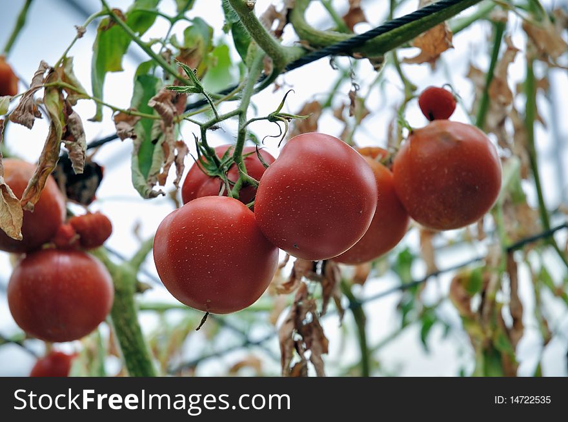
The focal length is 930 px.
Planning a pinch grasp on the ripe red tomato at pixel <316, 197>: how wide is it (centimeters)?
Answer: 6.7 cm
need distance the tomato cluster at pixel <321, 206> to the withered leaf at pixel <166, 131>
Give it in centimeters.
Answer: 13.4 cm
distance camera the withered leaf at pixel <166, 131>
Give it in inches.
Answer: 23.1 in
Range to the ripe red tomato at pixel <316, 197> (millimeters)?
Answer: 506 mm
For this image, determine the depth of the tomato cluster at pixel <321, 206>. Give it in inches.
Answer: 19.9 in
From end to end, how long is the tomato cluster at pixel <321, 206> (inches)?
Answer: 7.8 in
